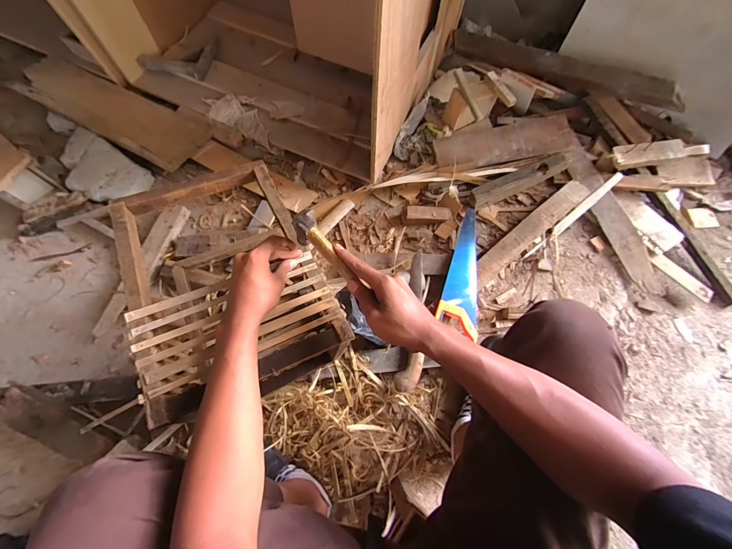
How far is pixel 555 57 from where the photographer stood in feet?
3.189

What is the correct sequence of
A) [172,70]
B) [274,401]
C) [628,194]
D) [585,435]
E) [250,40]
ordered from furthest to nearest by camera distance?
[250,40], [172,70], [628,194], [274,401], [585,435]

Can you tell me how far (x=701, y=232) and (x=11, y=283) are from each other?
202.7cm

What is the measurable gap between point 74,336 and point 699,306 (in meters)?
1.746

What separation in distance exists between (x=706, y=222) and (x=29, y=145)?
221.3 centimetres

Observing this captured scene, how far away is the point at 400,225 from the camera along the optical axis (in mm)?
932

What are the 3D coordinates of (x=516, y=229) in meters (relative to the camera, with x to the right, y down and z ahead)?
(0.425, -0.128, 0.867)

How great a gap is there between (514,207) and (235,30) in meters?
1.197

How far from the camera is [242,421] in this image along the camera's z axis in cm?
35.6

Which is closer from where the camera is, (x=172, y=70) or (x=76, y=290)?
(x=76, y=290)

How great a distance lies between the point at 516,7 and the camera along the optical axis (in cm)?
116.2

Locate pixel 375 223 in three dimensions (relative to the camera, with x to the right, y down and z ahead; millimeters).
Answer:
(29, -154, 935)

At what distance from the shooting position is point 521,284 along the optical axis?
2.862ft

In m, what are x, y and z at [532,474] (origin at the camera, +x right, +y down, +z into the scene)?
(0.195, 0.235, 0.361)

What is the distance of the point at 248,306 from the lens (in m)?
0.409

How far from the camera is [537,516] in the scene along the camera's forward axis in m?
0.354

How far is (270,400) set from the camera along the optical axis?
73.3cm

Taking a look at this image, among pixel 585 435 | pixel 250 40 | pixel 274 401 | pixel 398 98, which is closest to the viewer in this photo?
pixel 585 435

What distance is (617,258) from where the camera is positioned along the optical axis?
87.7 centimetres

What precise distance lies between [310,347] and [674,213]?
1.155 m

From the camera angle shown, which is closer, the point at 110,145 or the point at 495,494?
the point at 495,494

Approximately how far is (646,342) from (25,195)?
1.773 metres
